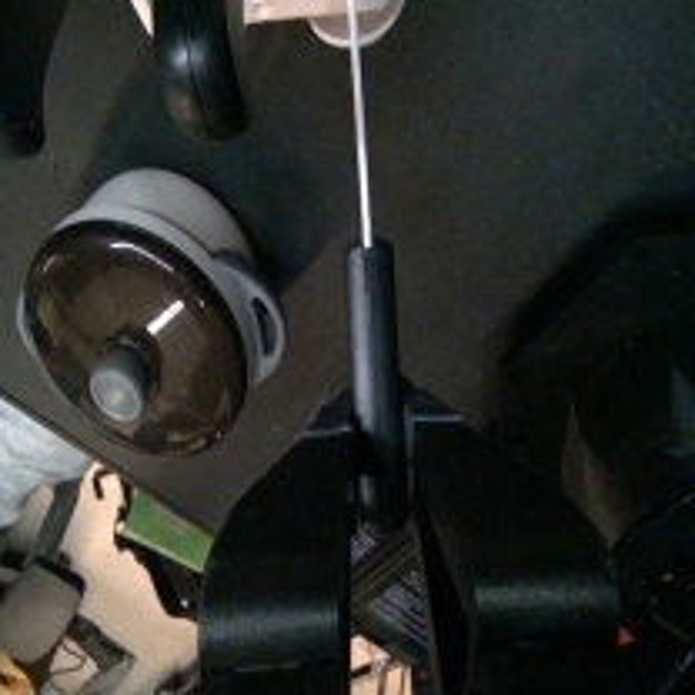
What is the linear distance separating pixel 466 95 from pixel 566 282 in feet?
0.32

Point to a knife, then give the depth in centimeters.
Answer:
(372, 312), 12.0 centimeters

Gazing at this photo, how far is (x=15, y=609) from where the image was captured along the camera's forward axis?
71.7 cm

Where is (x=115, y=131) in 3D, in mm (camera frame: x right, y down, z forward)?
(-123, -86, 278)

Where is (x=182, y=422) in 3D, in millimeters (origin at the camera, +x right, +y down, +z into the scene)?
(-88, 30, 279)

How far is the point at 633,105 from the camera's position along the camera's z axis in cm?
23.8

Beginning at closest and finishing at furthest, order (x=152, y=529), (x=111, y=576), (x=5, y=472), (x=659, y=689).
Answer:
(x=659, y=689) < (x=5, y=472) < (x=152, y=529) < (x=111, y=576)

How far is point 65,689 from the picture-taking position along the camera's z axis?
221.2 centimetres

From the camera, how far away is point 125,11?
0.25 meters

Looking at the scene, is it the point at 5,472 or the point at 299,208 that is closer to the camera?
the point at 299,208

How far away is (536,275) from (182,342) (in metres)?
0.19

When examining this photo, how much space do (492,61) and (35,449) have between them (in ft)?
2.07

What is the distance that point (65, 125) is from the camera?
10.98 inches

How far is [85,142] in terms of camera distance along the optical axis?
282 millimetres

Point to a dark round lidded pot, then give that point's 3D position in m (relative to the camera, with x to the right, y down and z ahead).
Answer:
[148,312], at (-0.094, -0.012, 0.248)

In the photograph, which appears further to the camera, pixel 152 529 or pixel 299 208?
pixel 152 529

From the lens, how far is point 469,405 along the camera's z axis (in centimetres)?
34.0

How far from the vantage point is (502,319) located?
30.4 cm
